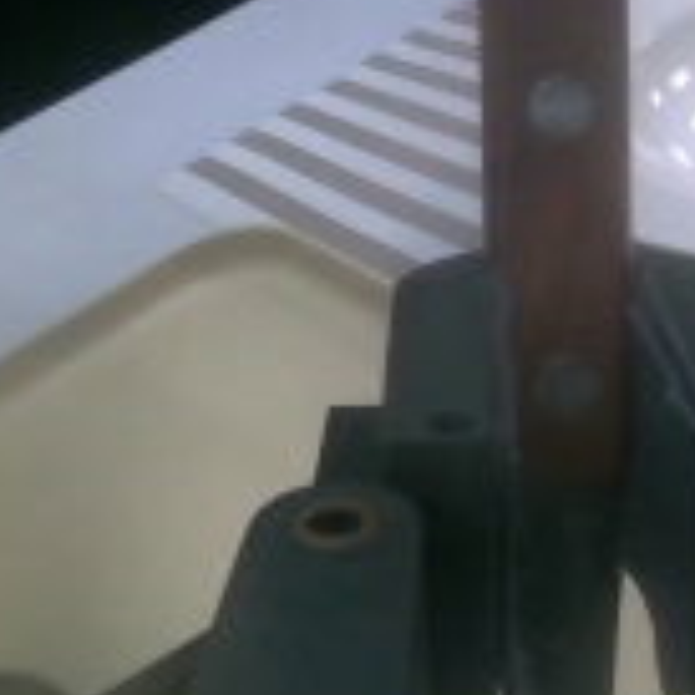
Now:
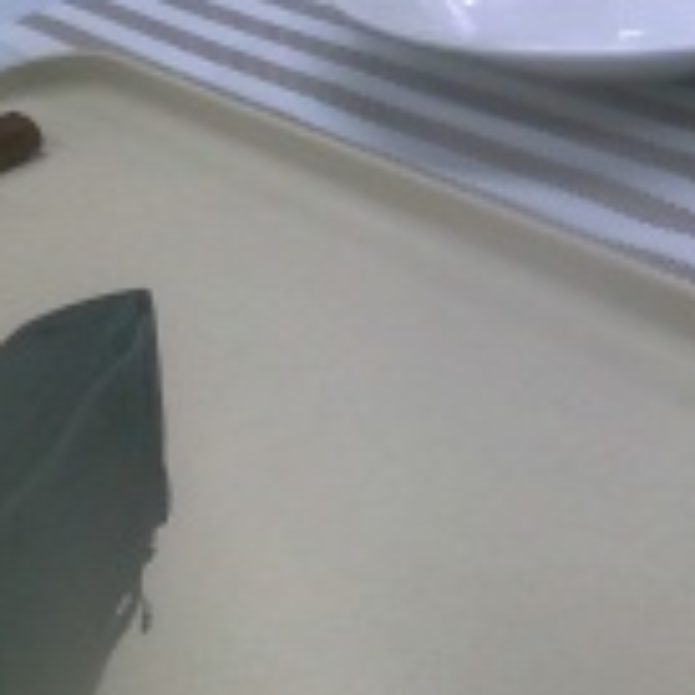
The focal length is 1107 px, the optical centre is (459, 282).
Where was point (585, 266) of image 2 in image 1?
out of view
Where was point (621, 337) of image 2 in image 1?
out of view
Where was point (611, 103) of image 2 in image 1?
out of view
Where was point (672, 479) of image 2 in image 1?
out of view
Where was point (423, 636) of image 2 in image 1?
out of view
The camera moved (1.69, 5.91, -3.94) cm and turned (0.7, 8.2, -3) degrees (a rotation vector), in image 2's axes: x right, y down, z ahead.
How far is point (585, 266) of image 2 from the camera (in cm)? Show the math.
Match in image 1: out of view, so can't triangulate
Depth by eye: about 24.4 cm
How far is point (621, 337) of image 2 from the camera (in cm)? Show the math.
Match in image 1: out of view, so can't triangulate
Depth by eye: about 23.3 cm
